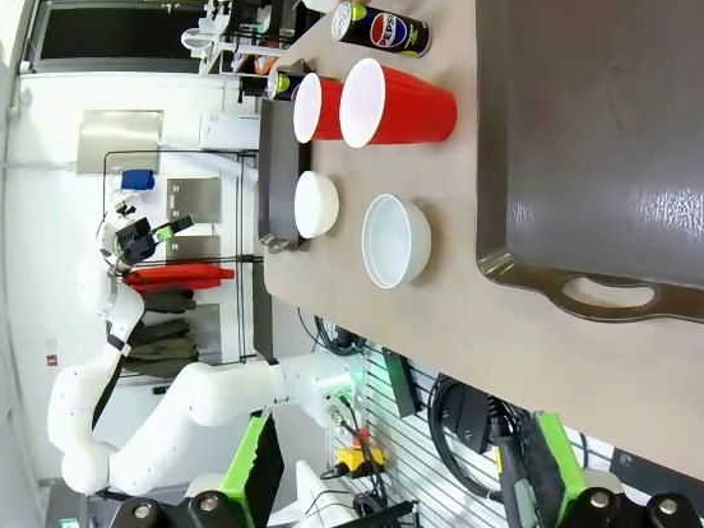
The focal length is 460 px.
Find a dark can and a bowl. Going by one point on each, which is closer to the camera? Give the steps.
Dark can: at (359, 24), depth ~ 46.3 cm
Bowl: at (316, 199), depth ~ 71.9 cm
Compare the depths: 46.3 < 71.9
Closer: dark can
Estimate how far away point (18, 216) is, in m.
2.640
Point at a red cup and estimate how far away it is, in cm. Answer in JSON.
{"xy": [389, 107], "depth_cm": 43.0}
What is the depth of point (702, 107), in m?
0.259
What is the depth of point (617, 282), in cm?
33.8
